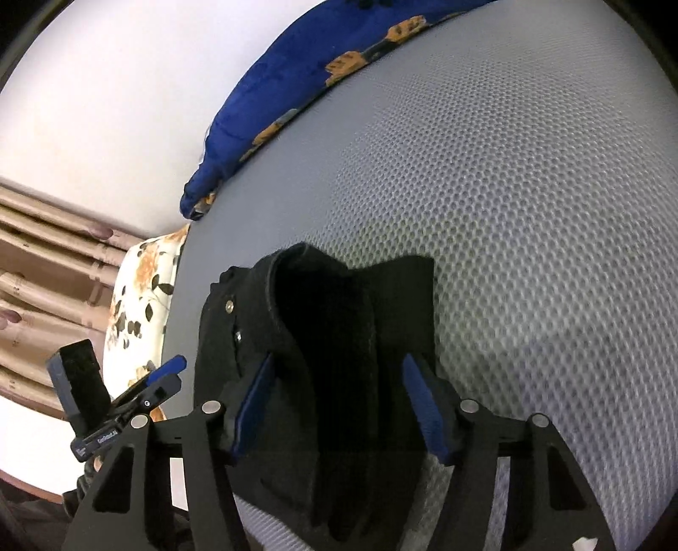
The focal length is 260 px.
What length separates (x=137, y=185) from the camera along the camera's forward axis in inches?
25.52

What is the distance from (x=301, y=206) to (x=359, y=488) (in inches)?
9.79

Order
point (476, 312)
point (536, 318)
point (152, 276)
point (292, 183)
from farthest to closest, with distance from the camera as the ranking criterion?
point (152, 276), point (292, 183), point (476, 312), point (536, 318)

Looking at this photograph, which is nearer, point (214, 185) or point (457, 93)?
point (457, 93)

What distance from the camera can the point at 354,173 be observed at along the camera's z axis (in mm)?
213

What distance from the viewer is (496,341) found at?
106 mm

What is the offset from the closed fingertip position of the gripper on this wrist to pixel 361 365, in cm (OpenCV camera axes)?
(1.2, 0.5, 0.5)

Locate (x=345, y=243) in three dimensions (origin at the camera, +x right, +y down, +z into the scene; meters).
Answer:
(0.006, -0.034, 0.197)

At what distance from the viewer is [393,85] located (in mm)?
211

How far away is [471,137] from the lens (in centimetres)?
13.9

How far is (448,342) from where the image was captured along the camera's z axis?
0.407 ft

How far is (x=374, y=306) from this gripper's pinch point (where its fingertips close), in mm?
39

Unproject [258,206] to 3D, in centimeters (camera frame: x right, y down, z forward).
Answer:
(-11.2, -11.3, 34.2)

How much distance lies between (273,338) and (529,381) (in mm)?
123

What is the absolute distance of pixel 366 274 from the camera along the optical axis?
16.1cm

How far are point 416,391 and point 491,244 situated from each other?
8.5cm

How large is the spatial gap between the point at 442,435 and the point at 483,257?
0.310 ft

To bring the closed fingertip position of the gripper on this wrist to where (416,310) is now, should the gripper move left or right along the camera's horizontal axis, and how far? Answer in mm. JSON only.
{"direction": "right", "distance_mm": 41}

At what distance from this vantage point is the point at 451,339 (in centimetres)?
12.3

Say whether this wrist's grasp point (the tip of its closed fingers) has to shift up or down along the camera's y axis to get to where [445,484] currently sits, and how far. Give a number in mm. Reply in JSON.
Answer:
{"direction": "down", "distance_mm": 62}

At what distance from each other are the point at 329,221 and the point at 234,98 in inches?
12.50

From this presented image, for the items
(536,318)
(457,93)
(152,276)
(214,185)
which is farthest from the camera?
(152,276)

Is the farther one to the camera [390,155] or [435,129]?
[390,155]

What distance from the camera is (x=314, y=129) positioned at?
0.296m

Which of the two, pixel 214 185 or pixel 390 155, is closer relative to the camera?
pixel 390 155

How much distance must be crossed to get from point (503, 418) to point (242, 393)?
9.1 cm

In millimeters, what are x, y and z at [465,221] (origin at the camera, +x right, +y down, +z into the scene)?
(73, -38, 134)
